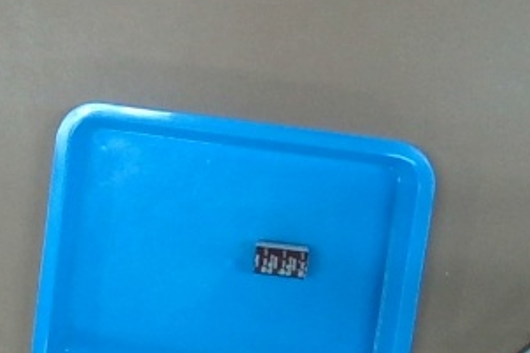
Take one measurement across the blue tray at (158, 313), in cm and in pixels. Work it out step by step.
Actual span ≈ 33.3 cm
Edges: (44, 243), (416, 294)
Apparent span = √((416 − 44)² + (294 − 243)²) = 375 px
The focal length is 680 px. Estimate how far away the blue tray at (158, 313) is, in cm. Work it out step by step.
Depth = focal length × actual span ÷ apparent span = 680 × 33.3 ÷ 375 = 60.4 cm
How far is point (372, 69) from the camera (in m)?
0.615
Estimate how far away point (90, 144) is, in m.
0.626
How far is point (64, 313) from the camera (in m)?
0.628
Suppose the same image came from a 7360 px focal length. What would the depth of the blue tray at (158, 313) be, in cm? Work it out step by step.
Depth = focal length × actual span ÷ apparent span = 7360 × 33.3 ÷ 375 = 653.6 cm
